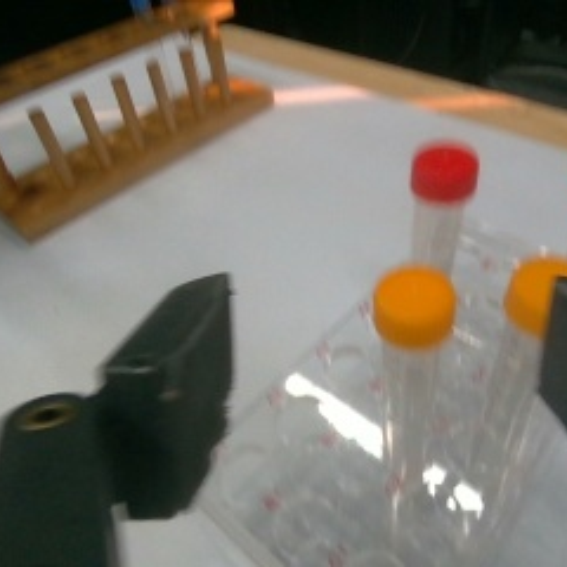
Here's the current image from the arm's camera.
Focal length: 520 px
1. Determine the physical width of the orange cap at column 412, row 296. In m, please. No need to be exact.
0.02 m
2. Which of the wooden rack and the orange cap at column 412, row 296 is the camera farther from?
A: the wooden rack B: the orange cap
A
